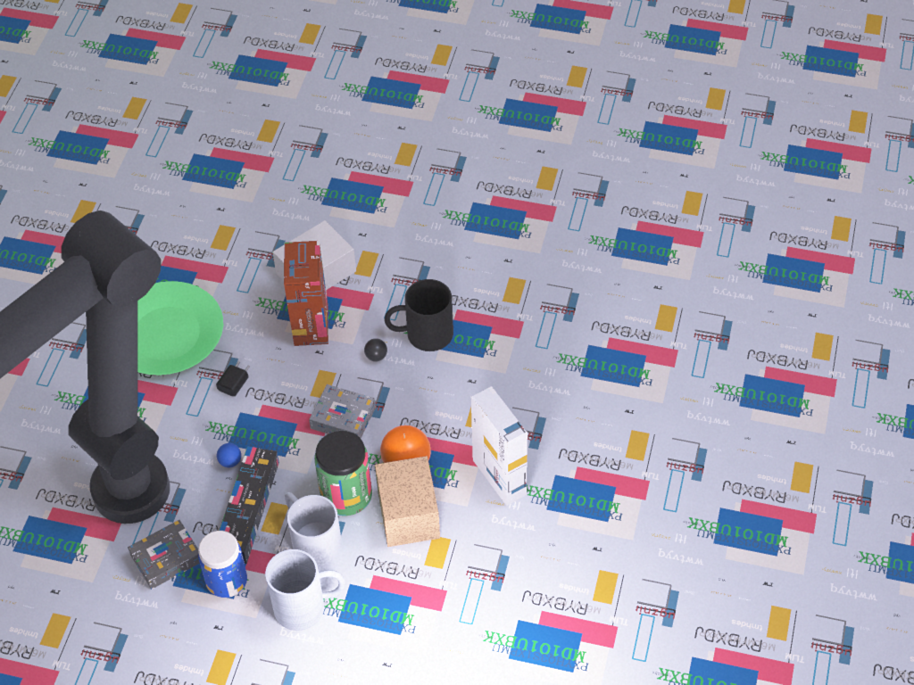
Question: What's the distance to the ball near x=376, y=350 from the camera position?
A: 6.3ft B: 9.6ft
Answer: B: 9.6ft

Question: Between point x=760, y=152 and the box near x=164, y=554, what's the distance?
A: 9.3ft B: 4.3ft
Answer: B: 4.3ft

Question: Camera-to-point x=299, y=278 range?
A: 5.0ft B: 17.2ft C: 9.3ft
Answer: C: 9.3ft

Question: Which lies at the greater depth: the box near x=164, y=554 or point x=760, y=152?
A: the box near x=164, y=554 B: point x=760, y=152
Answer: B: point x=760, y=152

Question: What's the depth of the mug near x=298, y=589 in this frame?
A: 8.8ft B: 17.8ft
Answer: A: 8.8ft

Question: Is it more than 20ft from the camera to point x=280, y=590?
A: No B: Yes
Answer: A: No

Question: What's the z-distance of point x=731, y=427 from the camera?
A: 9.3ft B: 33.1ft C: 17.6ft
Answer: A: 9.3ft

